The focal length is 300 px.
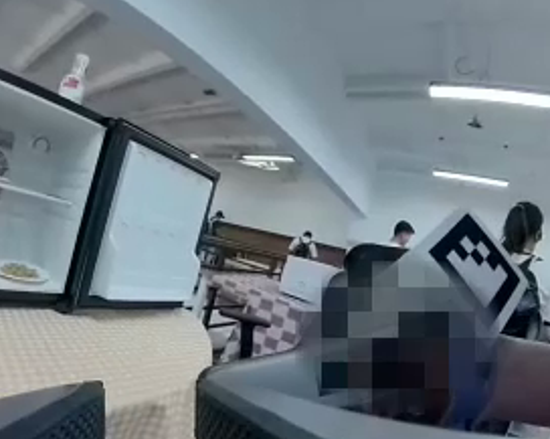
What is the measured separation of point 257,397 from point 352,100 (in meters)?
4.821

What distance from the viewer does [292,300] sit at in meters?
1.900

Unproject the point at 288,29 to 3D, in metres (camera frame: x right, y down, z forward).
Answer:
(0.242, -1.864, 2.921)

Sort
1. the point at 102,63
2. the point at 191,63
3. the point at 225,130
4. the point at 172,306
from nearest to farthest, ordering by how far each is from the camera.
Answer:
the point at 172,306 → the point at 191,63 → the point at 102,63 → the point at 225,130

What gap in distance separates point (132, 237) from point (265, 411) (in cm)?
70.9

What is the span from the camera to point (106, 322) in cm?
63.7

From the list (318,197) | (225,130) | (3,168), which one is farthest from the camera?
(318,197)

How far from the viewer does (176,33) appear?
1712 mm

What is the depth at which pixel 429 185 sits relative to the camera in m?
5.888

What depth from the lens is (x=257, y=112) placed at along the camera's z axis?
2.725 m

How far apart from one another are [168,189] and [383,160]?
593.3 cm

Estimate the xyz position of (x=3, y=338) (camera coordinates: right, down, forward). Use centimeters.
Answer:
(-45.8, 22.1, 36.8)

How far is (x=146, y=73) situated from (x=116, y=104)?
4.014 ft

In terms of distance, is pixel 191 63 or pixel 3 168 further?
pixel 191 63

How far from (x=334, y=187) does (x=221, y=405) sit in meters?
4.721

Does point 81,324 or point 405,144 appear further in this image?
point 405,144

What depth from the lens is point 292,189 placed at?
20.422ft

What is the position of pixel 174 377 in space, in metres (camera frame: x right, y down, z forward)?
(-0.172, 0.307, 0.527)

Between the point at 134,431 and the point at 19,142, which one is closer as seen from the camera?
the point at 134,431

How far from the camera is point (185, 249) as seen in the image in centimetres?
89.0

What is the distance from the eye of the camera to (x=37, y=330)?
0.453 meters

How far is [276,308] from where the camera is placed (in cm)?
179.8

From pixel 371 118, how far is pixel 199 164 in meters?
4.574
